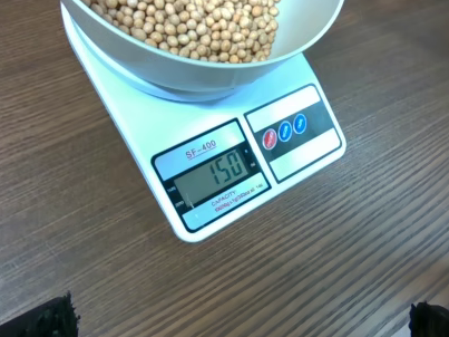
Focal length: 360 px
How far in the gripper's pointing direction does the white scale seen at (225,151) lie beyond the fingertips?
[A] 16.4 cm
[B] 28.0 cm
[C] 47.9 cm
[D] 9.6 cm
A
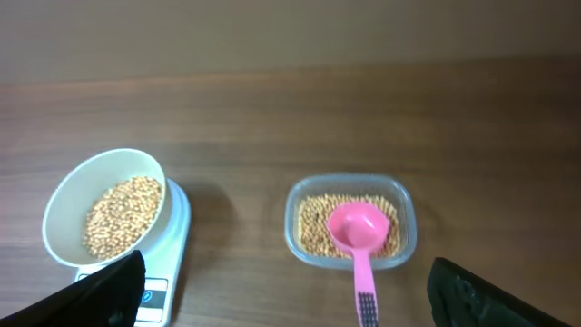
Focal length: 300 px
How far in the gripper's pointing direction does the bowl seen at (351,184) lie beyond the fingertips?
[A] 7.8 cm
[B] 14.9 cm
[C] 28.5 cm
C
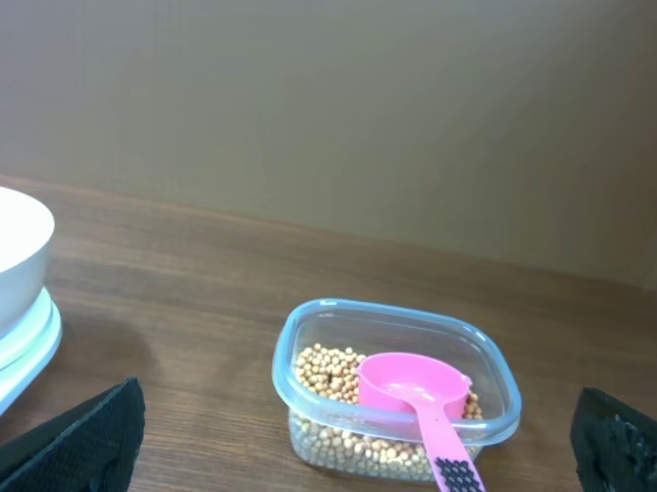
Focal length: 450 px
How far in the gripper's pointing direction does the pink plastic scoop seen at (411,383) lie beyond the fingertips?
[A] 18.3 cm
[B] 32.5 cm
A
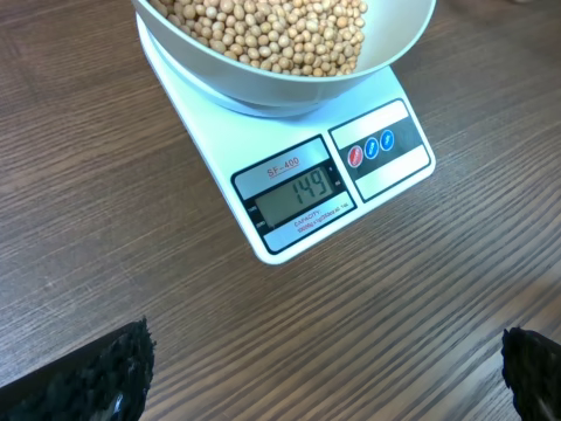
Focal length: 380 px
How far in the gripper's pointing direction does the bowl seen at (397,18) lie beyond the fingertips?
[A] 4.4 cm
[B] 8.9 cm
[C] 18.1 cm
C
